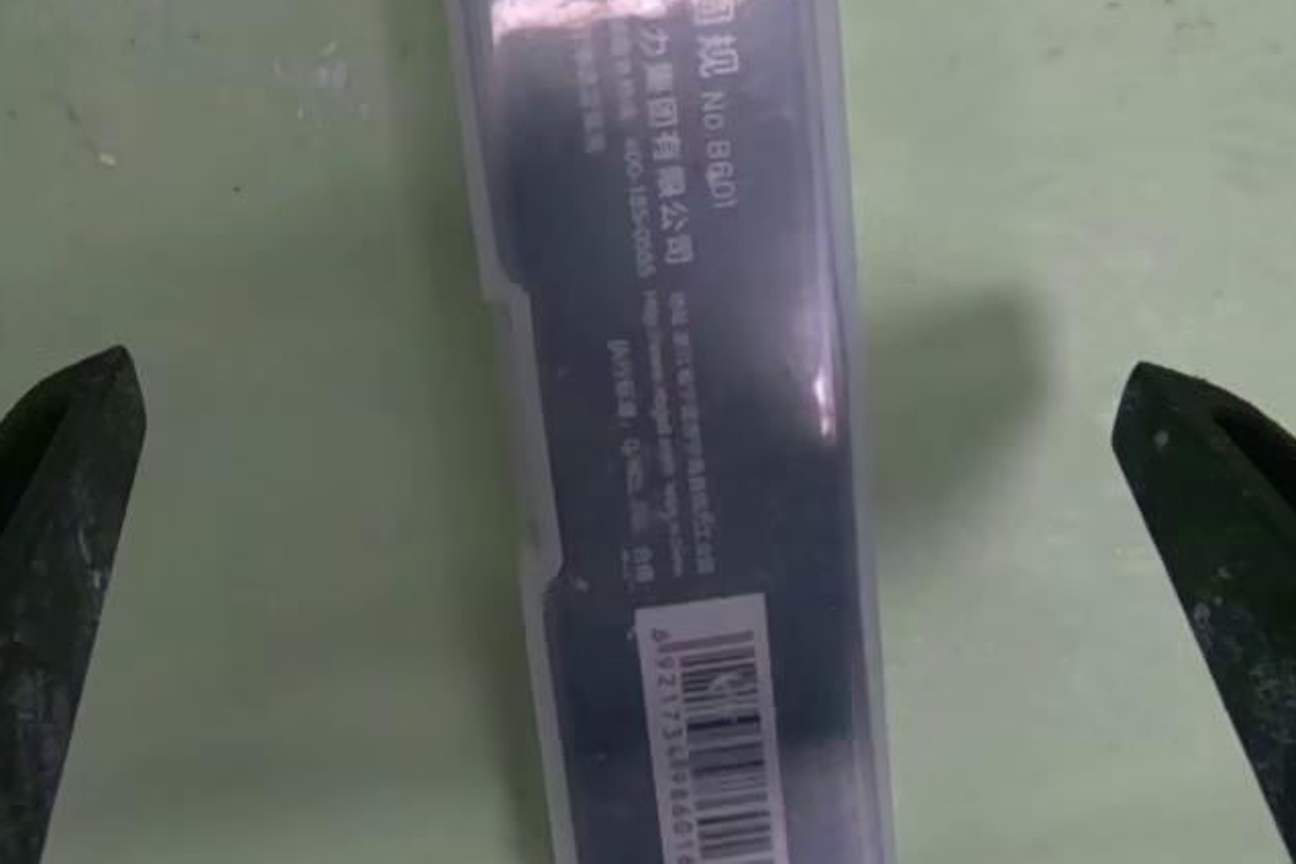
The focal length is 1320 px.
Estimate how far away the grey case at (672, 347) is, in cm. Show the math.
Physical span: about 3.4 cm
Opposite edges: (510, 362), (856, 332)
Apparent span = sqrt((856 - 510)^2 + (362 - 332)^2) = 347 px
Depth = focal length * physical span / apparent span = 1320 * 3.4 / 347 = 12.9 cm
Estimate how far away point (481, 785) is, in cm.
15.1
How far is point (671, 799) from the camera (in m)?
0.14
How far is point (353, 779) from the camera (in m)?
0.15
